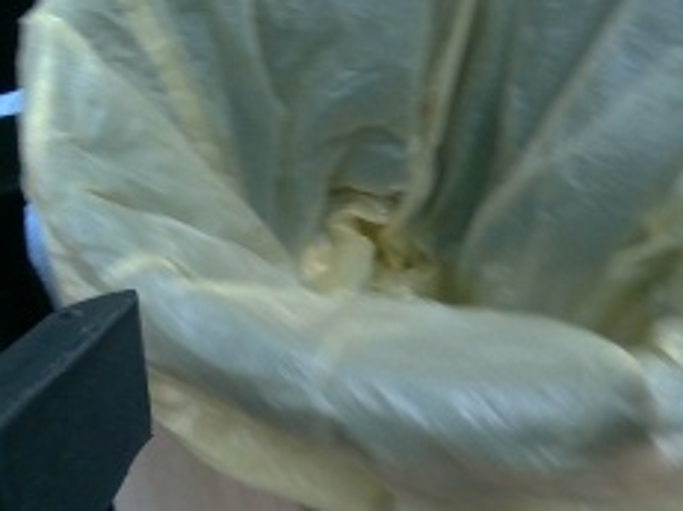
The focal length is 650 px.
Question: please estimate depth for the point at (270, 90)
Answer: Approximately 12.0 in.

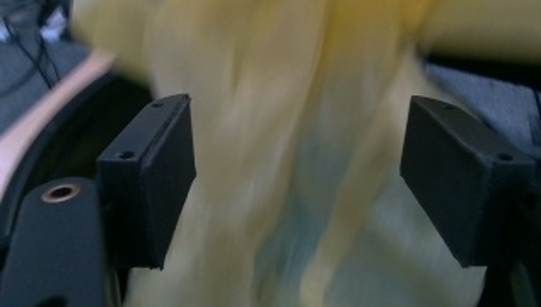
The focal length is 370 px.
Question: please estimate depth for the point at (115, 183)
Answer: Approximately 3.1 in.

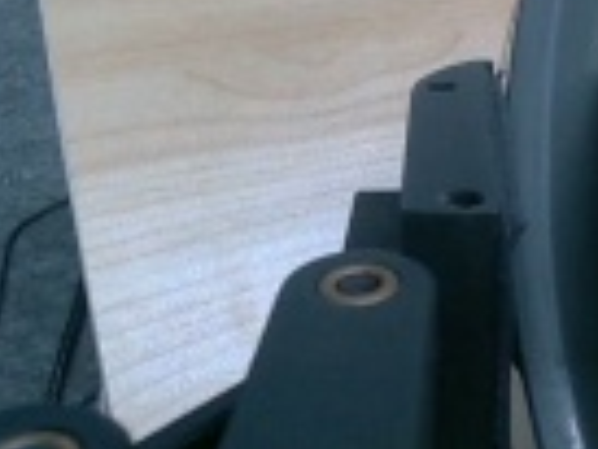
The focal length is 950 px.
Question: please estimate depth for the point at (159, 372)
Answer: Approximately 9.2 in.

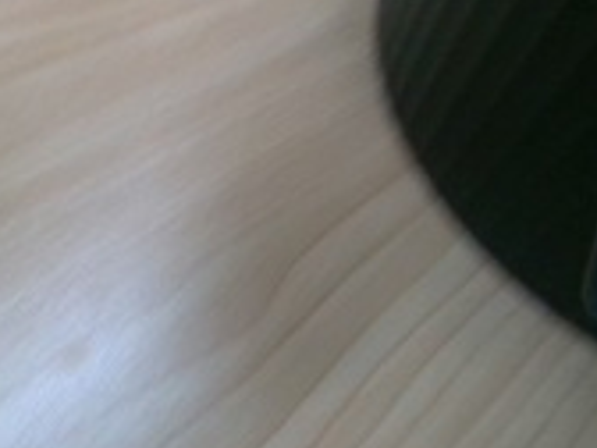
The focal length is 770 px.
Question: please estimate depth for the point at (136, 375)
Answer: Approximately 6.6 in.

